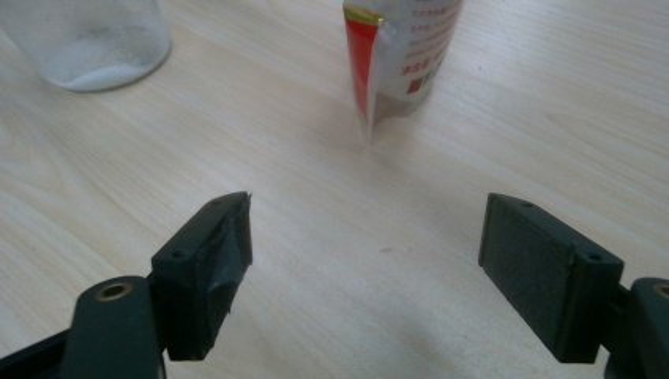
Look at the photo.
(1) Identify whichever of the surface at (500, 24) and the surface at (631, 165) lies farther from the camera.
Solution: The surface at (500, 24) is farther.
(2) Tell me if the surface at (213, 33) is nearer to the camera than 570 mm. Answer yes or no.
Solution: Yes
(3) I'm checking: the surface at (390, 332) further than 80 mm from the camera? Answer yes or no.
Solution: Yes
(4) Less than 300 mm from the camera: is that where the surface at (358, 316) is? Answer yes or no.
Solution: Yes
